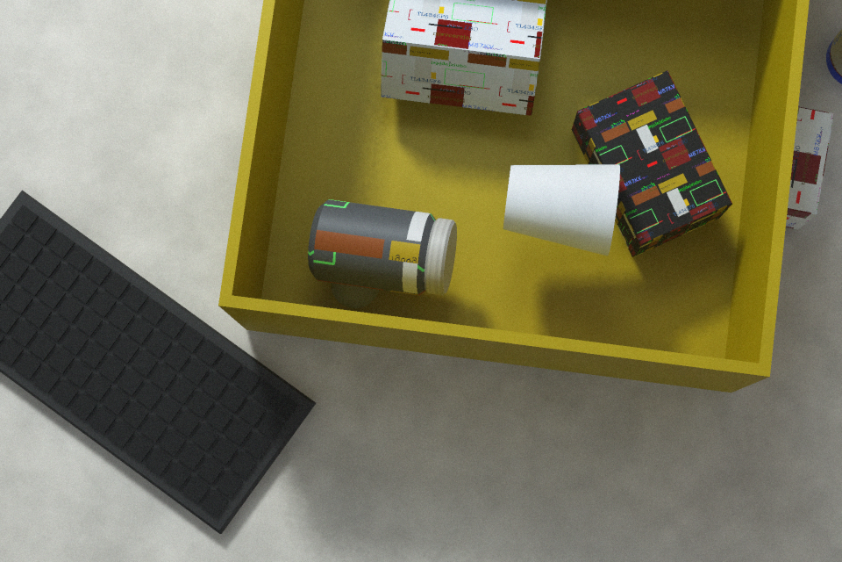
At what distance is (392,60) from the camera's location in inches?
52.98

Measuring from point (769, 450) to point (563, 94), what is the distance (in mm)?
337

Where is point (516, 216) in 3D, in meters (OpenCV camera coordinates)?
(0.072, -0.049, 1.293)

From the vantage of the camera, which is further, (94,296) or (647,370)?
(94,296)

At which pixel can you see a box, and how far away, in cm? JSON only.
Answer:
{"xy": [463, 53], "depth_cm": 132.9}

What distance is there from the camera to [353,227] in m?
1.31

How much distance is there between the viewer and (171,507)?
4.533 feet

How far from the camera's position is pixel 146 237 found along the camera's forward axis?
1.41 metres

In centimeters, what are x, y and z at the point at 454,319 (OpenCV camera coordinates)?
(2.8, 3.1, 139.5)

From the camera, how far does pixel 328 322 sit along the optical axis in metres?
1.25

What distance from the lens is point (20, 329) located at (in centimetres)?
138.6

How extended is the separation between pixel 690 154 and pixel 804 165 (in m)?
0.09

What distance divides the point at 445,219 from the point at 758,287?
0.24m

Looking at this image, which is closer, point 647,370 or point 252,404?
point 647,370

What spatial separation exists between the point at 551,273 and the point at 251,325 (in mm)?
250

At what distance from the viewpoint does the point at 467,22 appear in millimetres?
1342

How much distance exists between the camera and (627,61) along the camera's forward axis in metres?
1.42
